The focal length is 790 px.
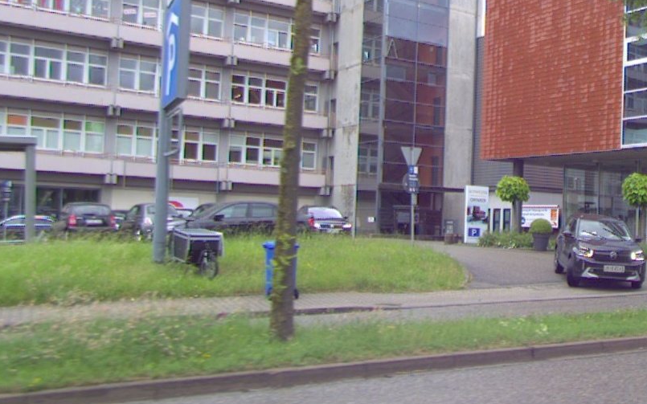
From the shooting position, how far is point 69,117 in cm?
5555

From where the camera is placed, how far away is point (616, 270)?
57.5ft

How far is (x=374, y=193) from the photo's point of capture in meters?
55.2

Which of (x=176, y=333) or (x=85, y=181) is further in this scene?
(x=85, y=181)

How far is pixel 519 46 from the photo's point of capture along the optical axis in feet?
117

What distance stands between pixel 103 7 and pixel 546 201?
104ft

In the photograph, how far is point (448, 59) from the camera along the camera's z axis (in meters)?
57.9

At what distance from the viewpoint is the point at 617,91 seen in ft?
98.4

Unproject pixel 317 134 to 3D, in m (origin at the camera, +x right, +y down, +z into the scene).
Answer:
(-0.31, -4.99, 62.56)

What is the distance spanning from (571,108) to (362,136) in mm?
32535

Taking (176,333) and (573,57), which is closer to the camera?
(176,333)

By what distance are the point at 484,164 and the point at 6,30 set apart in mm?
31755

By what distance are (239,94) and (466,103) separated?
64.4 ft

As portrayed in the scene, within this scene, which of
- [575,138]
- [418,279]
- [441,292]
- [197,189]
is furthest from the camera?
[197,189]

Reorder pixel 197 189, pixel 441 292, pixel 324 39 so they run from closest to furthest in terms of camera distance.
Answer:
pixel 441 292
pixel 197 189
pixel 324 39

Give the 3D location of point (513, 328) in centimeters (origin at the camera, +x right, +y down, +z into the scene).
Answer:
(226, 146, 923)

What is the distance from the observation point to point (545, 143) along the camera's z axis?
33950mm

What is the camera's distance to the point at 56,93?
5396 centimetres

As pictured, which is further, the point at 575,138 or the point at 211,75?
the point at 211,75

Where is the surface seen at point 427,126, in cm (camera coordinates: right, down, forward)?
(771, -538, 5845)

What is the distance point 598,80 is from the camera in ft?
102

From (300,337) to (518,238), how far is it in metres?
25.1

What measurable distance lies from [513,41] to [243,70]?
2819cm
